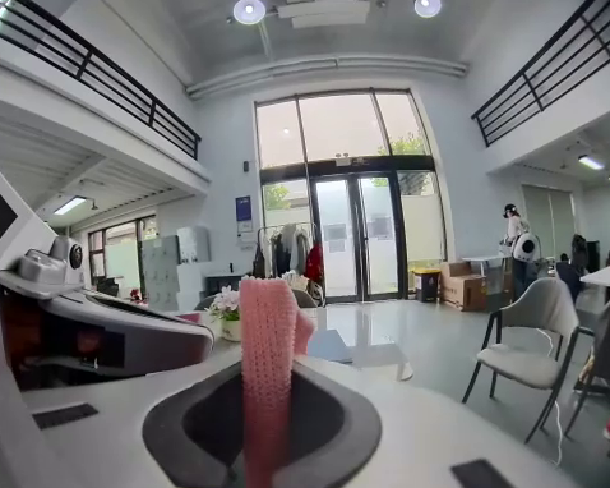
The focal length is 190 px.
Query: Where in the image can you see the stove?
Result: I can't find the stove in this picture.
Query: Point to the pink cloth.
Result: (267, 354)
